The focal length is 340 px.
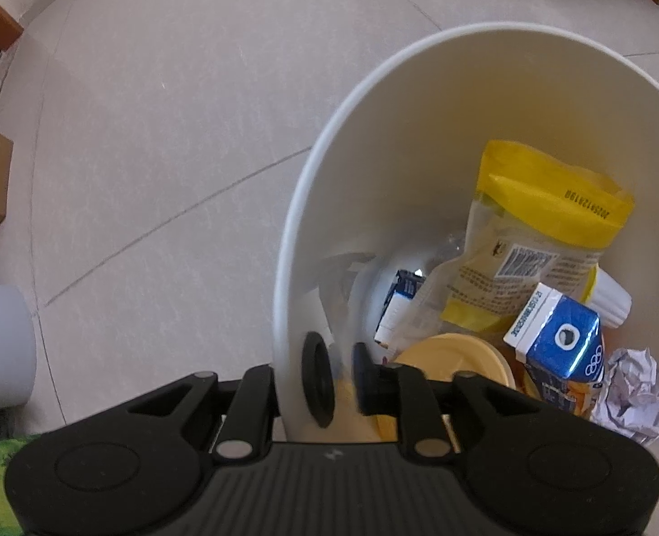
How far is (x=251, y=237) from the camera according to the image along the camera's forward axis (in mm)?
377

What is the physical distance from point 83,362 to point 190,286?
221 mm

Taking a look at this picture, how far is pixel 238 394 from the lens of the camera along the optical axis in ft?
0.274

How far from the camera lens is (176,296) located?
374 mm

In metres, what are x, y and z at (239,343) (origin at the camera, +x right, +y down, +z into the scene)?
(-0.100, 0.083, 0.358)

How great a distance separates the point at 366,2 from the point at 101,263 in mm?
591

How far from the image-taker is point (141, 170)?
412mm

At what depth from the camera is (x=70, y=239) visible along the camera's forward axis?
408 millimetres

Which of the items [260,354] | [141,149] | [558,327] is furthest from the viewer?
[141,149]

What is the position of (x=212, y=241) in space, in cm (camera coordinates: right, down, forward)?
(-14.0, -3.2, 38.1)

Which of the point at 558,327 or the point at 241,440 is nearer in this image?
the point at 241,440

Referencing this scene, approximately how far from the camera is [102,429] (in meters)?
0.056

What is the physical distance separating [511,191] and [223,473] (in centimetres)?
14.4

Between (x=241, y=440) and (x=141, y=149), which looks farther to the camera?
(x=141, y=149)

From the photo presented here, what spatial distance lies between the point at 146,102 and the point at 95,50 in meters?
0.338

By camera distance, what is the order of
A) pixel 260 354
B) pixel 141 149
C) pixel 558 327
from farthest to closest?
pixel 141 149 > pixel 260 354 > pixel 558 327

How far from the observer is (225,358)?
35.6 cm

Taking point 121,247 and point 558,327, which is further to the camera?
point 121,247

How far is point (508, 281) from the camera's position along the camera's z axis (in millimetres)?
161

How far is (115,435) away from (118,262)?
41.4cm

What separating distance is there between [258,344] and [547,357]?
11.28 inches

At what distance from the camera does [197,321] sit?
0.366 metres

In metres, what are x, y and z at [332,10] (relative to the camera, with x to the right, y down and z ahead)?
(0.003, -0.432, 0.437)
